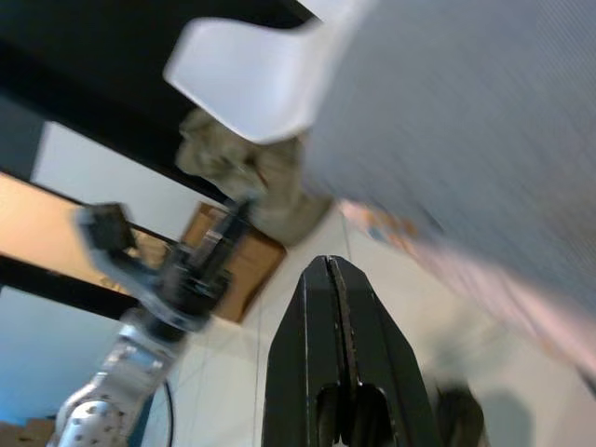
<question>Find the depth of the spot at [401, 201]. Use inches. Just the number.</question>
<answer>7.6</answer>
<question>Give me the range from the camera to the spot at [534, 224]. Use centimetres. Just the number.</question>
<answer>12.1</answer>
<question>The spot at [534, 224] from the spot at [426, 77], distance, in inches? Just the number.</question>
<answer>3.2</answer>
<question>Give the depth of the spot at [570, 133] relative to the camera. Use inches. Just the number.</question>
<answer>4.4</answer>
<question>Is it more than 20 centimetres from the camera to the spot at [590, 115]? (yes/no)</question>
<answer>no</answer>
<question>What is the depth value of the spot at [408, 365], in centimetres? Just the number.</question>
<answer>7.0</answer>
